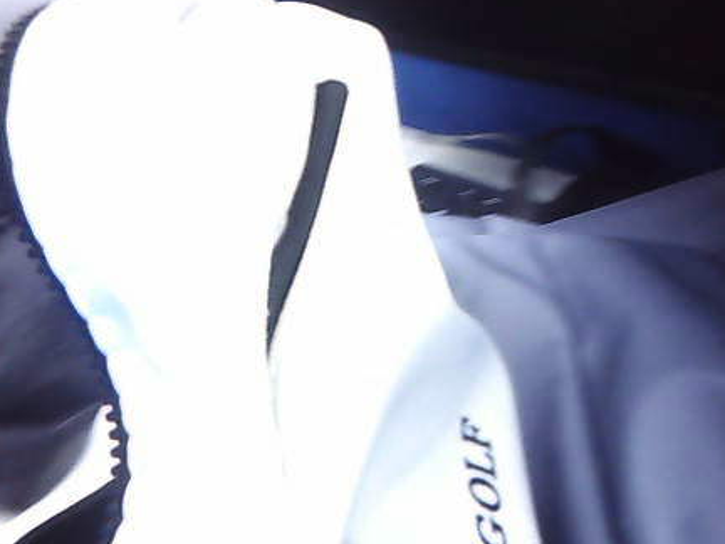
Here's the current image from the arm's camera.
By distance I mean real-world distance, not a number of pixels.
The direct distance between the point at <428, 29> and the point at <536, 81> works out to 7.1 cm.
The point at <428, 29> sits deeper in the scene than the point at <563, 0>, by 6.3 cm.
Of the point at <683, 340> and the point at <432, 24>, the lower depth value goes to the point at <683, 340>.
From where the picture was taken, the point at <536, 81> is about 42.5 cm away.
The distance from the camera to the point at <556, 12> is 38.9 cm.
